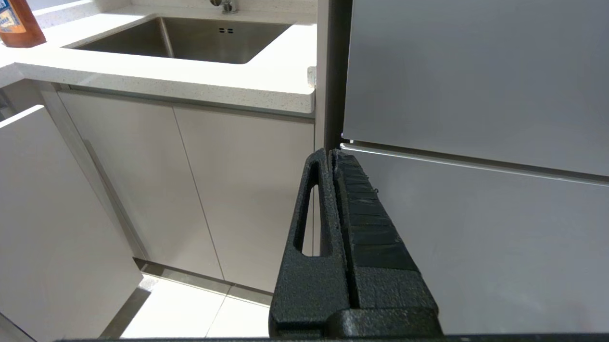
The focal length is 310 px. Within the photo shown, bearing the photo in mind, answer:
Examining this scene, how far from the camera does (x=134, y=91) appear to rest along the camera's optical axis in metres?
0.636

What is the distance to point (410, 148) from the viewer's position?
1.566ft

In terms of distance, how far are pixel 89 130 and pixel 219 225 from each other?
0.402 meters

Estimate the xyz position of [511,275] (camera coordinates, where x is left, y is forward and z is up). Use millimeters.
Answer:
(-376, 558, -191)

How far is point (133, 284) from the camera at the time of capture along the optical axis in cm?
101.3

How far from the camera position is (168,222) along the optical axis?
3.026 ft

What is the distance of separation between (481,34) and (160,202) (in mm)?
835

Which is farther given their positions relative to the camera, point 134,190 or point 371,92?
point 134,190

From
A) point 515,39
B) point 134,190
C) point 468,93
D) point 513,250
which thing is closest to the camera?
point 515,39

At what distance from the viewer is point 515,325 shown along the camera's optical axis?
0.637 meters

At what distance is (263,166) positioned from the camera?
2.246 ft

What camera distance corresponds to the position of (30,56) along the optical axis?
68.7 cm

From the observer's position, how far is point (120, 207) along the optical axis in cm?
94.2

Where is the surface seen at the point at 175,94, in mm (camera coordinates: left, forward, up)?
(257, 613, 151)

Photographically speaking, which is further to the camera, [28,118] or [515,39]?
[28,118]

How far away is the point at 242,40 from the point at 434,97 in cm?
72.4

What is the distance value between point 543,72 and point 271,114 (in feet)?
1.379

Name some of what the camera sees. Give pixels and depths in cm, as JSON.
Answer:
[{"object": "grey fridge", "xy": [478, 142], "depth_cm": 44.5}]
